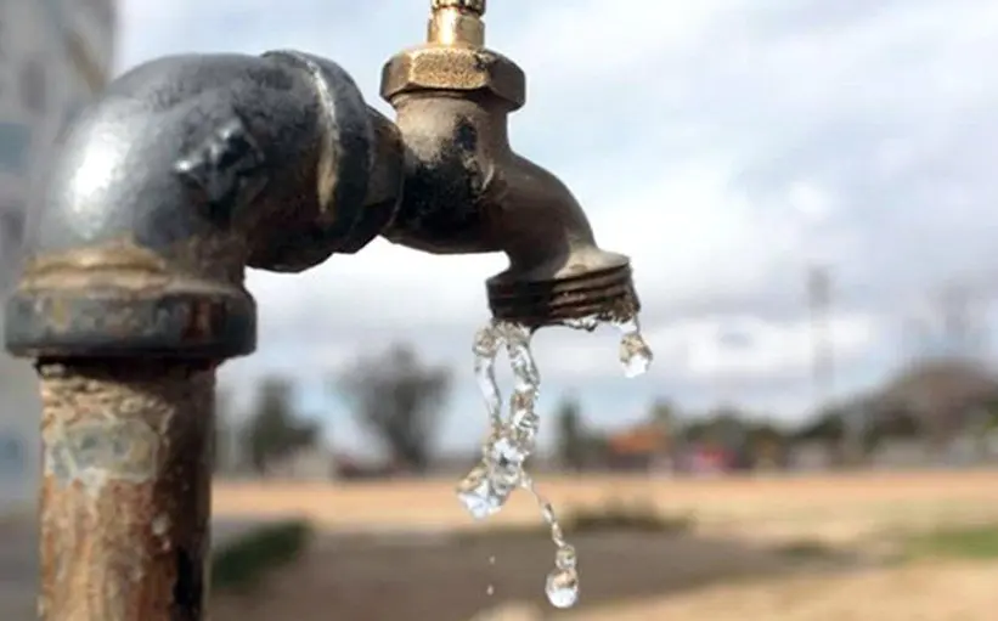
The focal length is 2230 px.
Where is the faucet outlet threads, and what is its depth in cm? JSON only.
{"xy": [565, 298], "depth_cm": 40.1}
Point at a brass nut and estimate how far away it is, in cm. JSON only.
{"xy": [455, 73], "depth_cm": 40.0}
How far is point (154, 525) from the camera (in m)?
0.34
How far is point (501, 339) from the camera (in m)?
0.42
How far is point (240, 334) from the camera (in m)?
0.34
